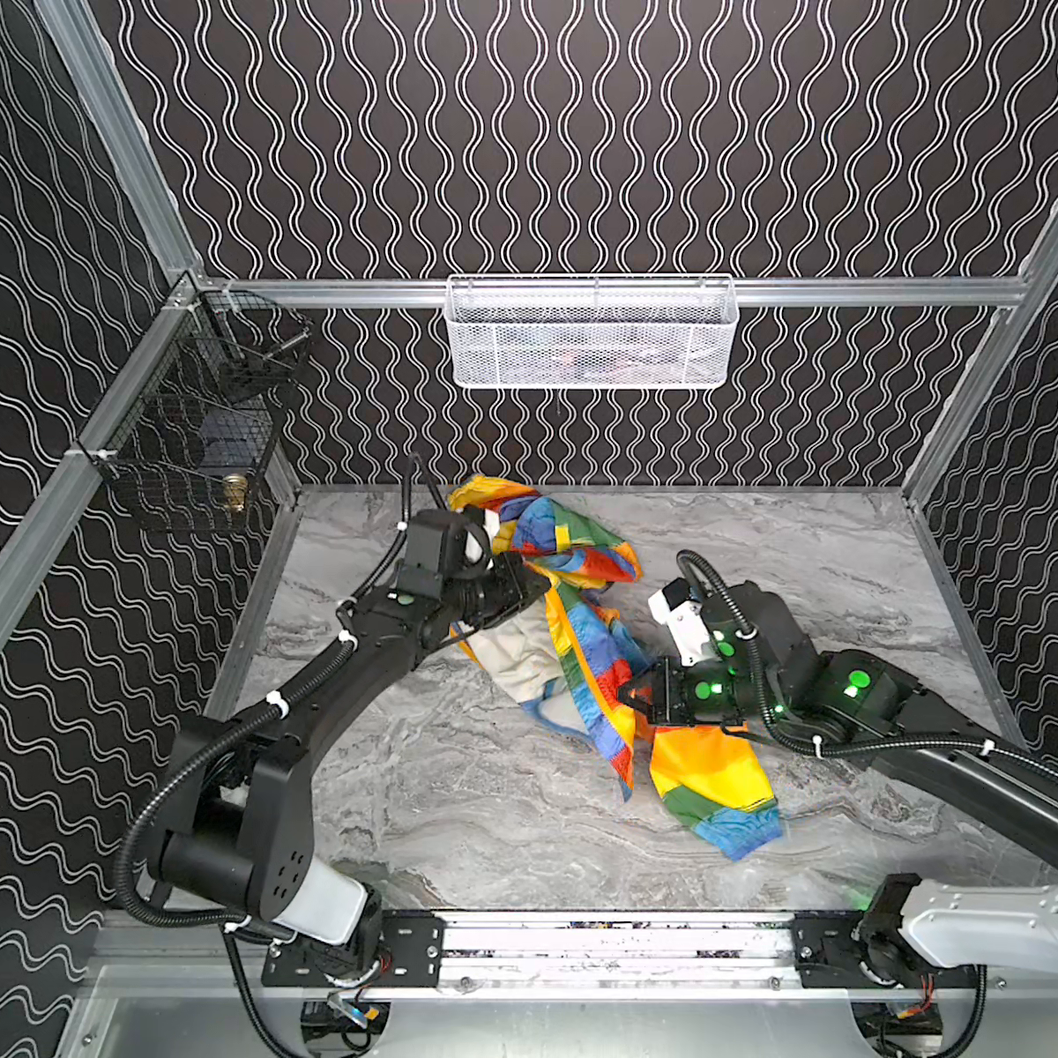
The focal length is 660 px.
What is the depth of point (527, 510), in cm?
105.8
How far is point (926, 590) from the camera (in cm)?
108.4
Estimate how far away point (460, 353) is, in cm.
89.8
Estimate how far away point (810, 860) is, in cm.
82.3
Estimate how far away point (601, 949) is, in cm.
76.5
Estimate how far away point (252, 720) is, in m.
0.48
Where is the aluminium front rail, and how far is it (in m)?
(540, 959), 0.762 m
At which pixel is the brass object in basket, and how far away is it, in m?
(234, 482), 0.824 m
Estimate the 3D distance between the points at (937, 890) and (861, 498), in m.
0.75
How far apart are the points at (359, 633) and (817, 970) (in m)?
0.63
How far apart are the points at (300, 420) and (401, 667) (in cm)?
71.4
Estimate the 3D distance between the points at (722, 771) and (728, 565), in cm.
39.0
